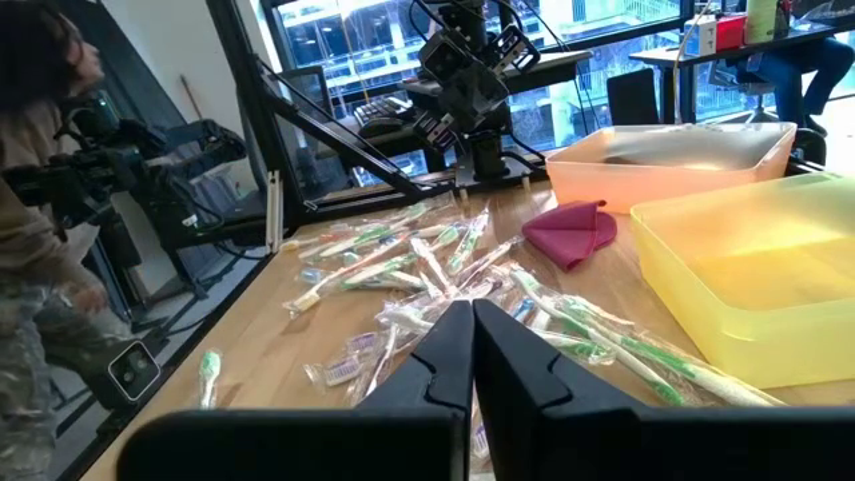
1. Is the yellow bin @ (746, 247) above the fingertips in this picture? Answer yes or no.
yes
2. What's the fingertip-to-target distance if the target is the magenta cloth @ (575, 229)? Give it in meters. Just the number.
0.433
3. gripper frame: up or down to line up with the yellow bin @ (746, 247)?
down
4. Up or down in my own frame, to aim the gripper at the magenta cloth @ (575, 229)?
down
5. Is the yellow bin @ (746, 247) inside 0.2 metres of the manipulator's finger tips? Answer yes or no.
no
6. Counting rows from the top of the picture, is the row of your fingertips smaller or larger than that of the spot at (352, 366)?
smaller
